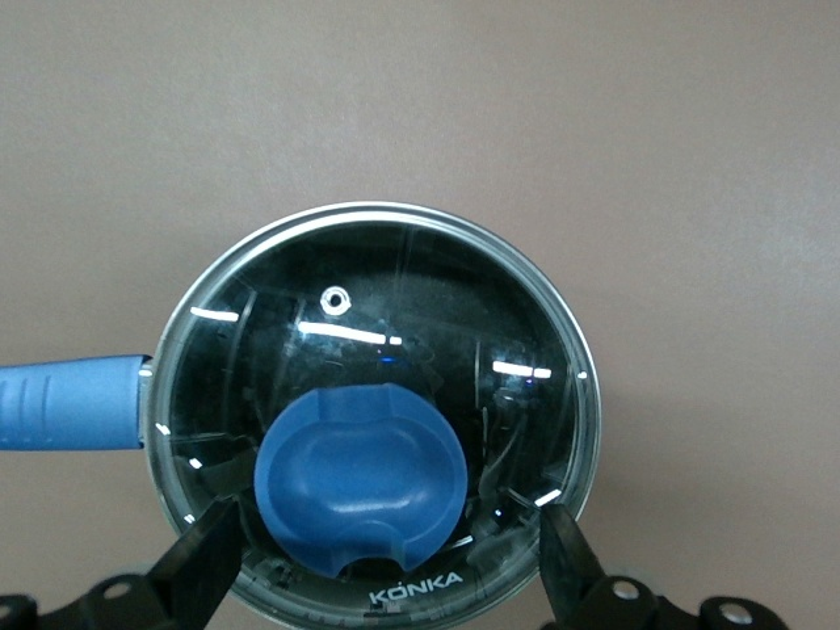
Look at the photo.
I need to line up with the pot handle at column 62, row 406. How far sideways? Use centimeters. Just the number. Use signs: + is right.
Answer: -11.4
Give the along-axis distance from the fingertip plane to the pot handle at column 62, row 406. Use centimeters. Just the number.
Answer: 1.2
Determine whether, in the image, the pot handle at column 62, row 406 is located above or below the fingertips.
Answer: above
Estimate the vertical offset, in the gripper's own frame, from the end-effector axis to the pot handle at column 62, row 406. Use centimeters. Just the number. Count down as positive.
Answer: -3.2
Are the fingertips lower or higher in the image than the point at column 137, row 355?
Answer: lower
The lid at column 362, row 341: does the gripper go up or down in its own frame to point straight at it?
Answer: up
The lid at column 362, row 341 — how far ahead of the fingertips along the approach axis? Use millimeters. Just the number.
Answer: 7
